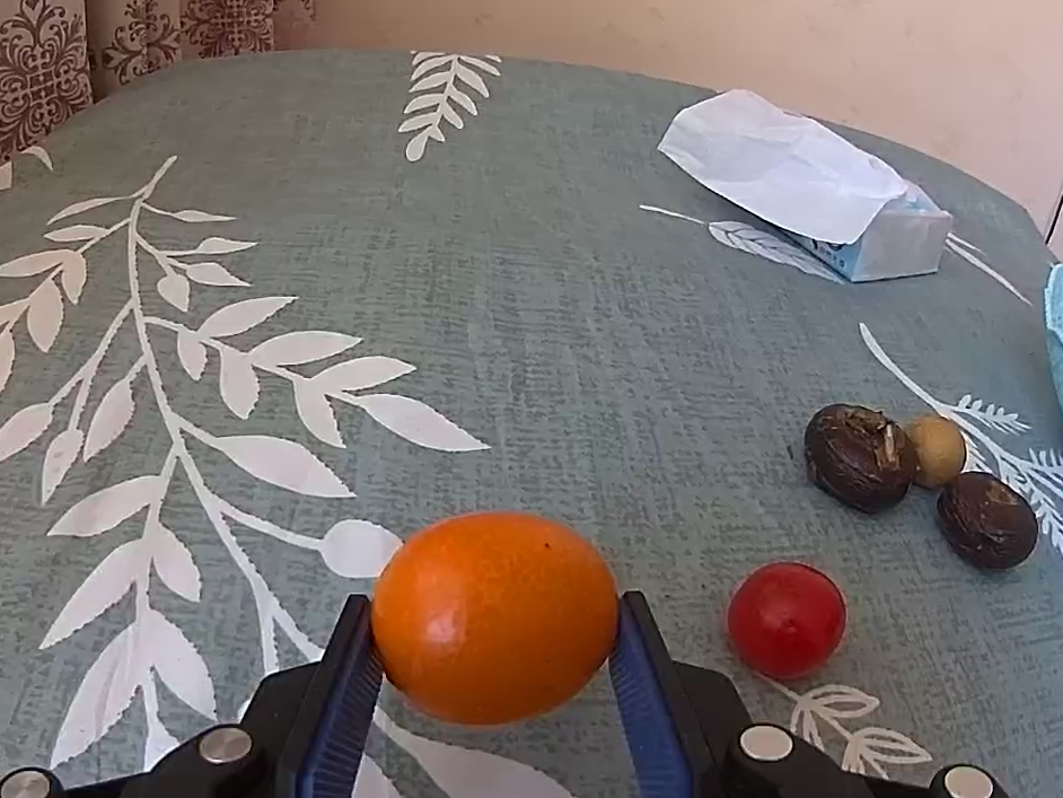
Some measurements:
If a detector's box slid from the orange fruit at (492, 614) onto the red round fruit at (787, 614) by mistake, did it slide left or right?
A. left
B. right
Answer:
B
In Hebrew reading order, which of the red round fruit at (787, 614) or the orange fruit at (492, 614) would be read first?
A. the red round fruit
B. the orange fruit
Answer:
A
